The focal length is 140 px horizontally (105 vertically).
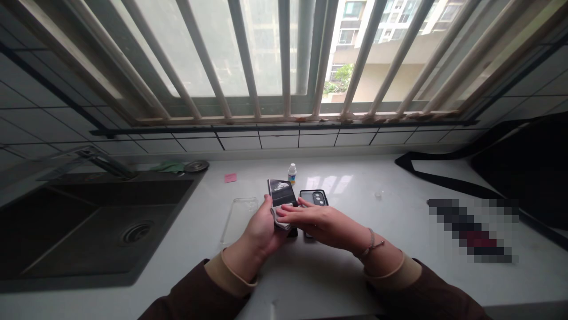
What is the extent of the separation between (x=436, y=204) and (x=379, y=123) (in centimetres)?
37.2

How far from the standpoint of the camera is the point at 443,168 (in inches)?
20.65

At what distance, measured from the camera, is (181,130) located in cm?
49.8

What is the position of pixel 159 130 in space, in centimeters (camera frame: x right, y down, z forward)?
(-44.1, -14.0, 48.9)

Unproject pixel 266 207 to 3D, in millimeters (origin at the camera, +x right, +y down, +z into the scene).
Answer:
(-45, 130, 297)

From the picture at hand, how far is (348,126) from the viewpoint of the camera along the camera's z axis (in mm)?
523

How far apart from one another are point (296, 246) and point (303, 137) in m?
0.447

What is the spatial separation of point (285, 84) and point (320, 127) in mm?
212

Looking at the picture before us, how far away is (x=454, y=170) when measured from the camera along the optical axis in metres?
0.521

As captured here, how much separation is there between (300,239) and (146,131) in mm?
662

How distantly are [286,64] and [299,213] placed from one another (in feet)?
1.586

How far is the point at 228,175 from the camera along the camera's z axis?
511 millimetres

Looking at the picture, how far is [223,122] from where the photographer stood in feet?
1.595

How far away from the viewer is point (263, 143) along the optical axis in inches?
22.07

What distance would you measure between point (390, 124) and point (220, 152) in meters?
0.667

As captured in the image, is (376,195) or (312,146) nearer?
(376,195)

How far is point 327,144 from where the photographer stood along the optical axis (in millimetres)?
580

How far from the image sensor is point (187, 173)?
54.1cm

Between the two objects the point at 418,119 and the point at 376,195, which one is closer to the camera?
the point at 376,195

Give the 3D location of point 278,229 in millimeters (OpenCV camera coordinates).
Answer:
(-21, 189, 292)
